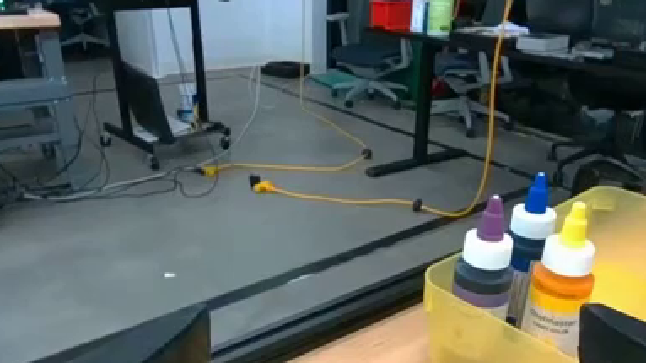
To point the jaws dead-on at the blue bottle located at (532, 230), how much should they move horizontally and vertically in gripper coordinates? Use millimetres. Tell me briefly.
You'd move 105 millimeters right and 58 millimeters down.
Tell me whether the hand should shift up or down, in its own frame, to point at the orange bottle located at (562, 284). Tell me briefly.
Move the gripper down.
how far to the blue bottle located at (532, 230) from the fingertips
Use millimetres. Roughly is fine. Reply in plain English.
Straight-line range from the fingertips to the blue bottle located at (532, 230): 258 millimeters.
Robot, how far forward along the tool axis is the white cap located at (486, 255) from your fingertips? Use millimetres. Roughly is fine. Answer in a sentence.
Ignoring sideways offset, the white cap located at (486, 255) is ahead of the fingertips along the gripper's axis by 191 millimeters.
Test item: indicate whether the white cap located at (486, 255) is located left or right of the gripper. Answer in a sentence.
The white cap located at (486, 255) lies to the gripper's right.
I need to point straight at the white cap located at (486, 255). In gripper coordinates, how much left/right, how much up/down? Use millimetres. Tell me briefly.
Move 68 millimeters right and 60 millimeters down.
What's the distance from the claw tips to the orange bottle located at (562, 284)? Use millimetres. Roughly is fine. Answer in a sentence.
Right now, the orange bottle located at (562, 284) is 221 millimeters from the gripper tips.
